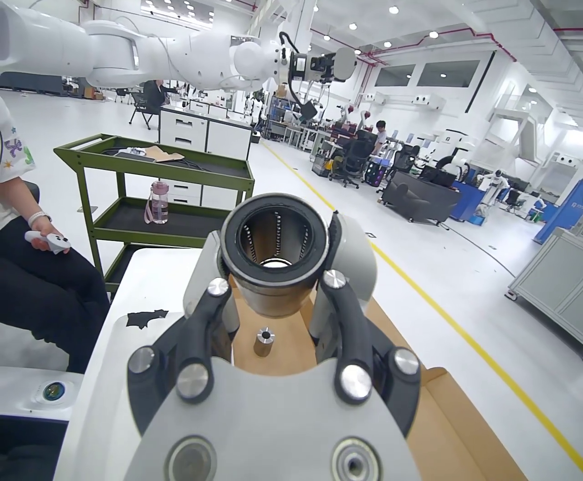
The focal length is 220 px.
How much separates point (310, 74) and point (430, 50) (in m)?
7.096

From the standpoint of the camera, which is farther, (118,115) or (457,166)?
(118,115)

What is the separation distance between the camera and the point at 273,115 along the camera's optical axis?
531.3 cm

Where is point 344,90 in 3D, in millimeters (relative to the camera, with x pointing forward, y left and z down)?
(5862, -1601, -3849)

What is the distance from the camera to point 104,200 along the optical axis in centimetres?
182.8

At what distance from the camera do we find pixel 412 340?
1311 millimetres

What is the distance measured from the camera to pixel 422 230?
9.856 ft

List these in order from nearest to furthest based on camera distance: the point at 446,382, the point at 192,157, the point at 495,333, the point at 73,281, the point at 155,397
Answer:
the point at 155,397
the point at 446,382
the point at 73,281
the point at 192,157
the point at 495,333

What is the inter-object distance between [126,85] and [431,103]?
663.7 cm

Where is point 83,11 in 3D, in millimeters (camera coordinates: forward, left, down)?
(4082, 4463, -4819)

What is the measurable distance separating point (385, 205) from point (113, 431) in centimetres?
385.4

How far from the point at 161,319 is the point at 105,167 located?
0.657 meters

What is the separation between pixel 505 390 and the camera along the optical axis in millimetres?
1134

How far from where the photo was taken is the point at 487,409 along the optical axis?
1.014m

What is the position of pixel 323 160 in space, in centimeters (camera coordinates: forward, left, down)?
(422.6, -71.1, -136.6)

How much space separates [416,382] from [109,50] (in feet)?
2.071

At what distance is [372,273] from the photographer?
10.0 cm

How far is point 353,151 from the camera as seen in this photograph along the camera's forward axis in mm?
3995

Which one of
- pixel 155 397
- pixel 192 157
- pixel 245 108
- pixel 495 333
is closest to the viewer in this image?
pixel 155 397

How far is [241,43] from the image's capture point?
46.4 cm

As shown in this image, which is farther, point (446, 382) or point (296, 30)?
point (296, 30)

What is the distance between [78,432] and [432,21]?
21.144 feet
